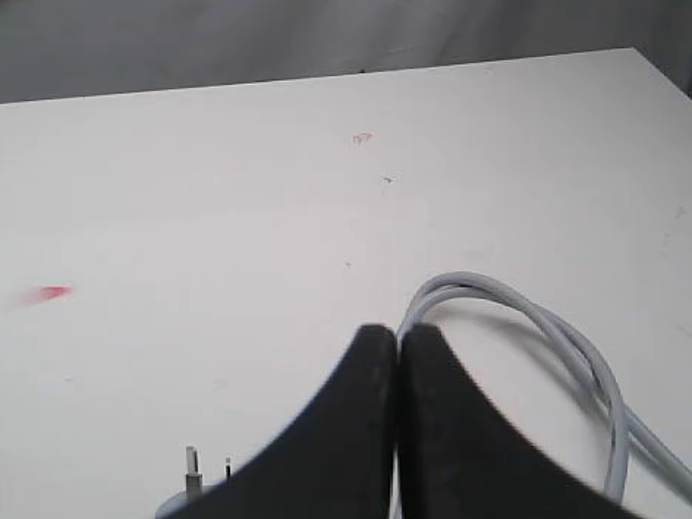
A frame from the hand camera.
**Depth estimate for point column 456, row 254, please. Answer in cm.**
43.8cm

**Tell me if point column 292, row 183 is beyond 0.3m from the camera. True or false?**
true

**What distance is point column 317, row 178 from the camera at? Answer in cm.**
52.0cm

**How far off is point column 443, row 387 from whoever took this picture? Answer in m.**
0.094m

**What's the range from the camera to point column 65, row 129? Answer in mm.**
609mm

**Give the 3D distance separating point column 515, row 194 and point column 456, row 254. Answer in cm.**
8.0cm

